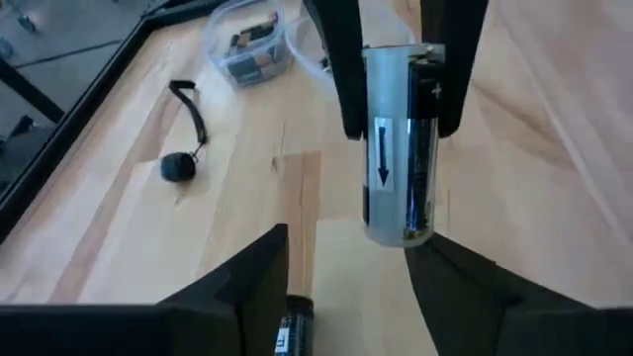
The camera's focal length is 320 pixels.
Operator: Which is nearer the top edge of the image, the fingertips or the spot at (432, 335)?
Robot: the fingertips
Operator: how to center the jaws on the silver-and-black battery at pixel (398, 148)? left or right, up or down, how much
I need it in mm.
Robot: right 8 mm / up 37 mm
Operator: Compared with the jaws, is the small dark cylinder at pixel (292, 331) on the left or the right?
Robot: left
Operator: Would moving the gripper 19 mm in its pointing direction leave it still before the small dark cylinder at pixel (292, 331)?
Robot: yes
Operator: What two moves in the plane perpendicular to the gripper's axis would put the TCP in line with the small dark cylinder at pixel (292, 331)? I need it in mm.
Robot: left 26 mm / down 87 mm
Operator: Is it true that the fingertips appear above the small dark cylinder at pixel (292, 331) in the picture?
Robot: yes
